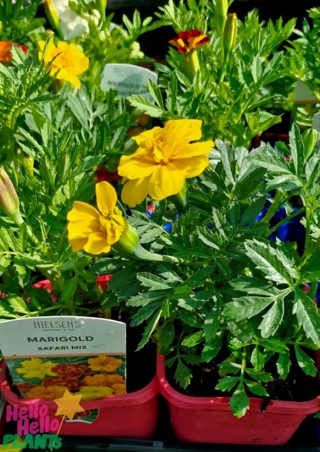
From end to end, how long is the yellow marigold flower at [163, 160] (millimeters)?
61 mm
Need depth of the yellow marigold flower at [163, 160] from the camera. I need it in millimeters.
368 mm
